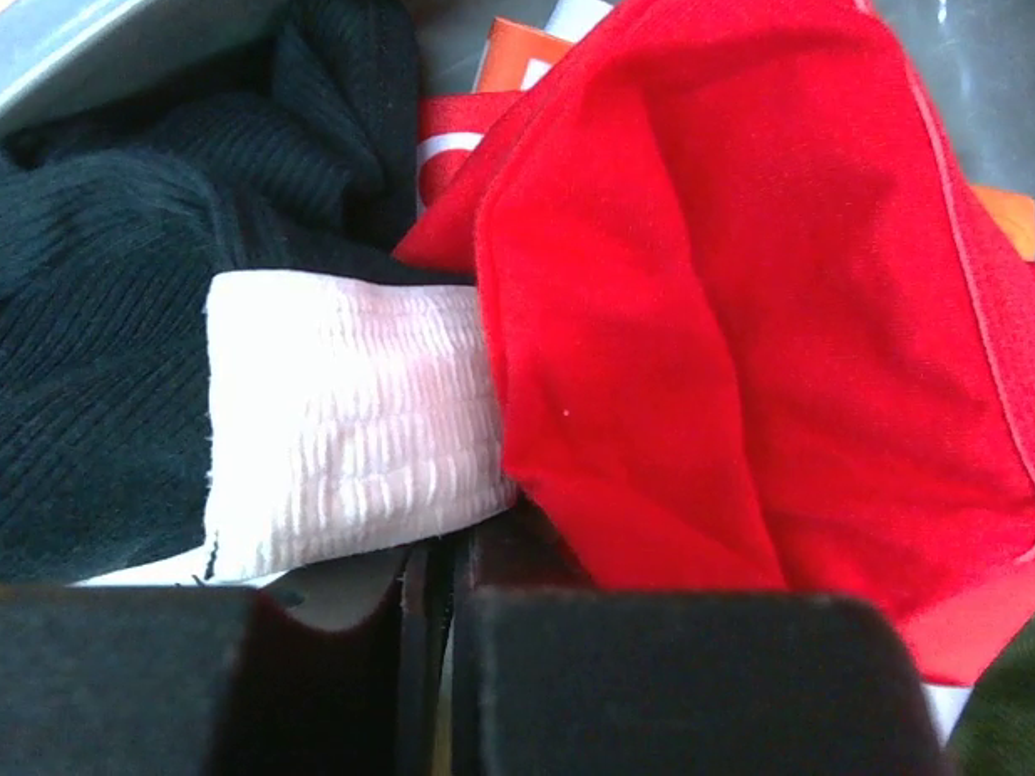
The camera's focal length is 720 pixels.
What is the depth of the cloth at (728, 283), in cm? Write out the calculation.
Physical size ≈ 9.9 cm
Opposite edges: (555, 69), (1012, 635)
Size in pixels = √((1012 - 555)² + (635 - 69)²) = 727 px
Distance = focal length · physical size / size in pixels = 720 · 9.9 / 727 = 9.8 cm
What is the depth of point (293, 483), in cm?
8.1
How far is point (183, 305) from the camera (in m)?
0.101
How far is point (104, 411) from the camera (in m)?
0.095
